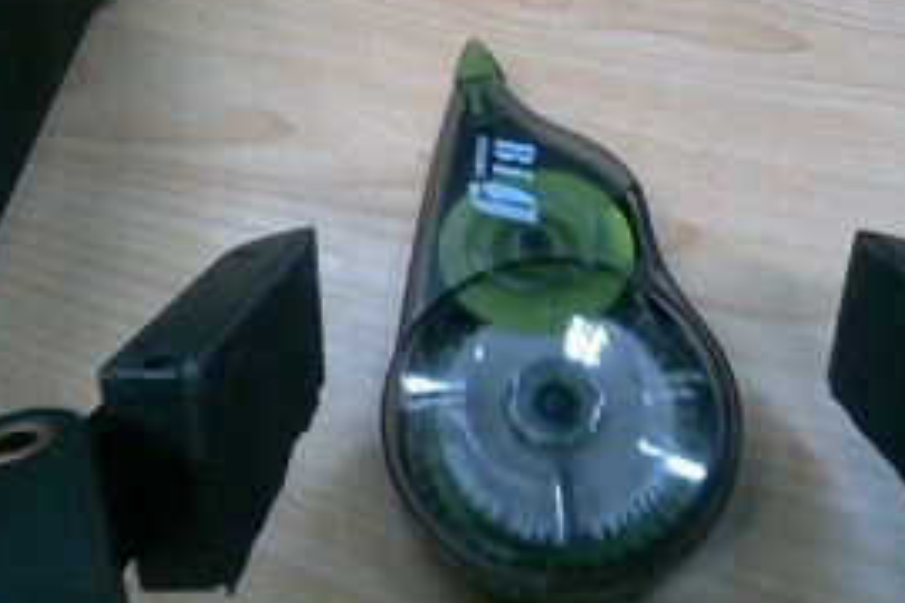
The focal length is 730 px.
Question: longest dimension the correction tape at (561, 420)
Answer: About 6.9 cm

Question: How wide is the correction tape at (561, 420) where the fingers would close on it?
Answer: About 4.8 cm

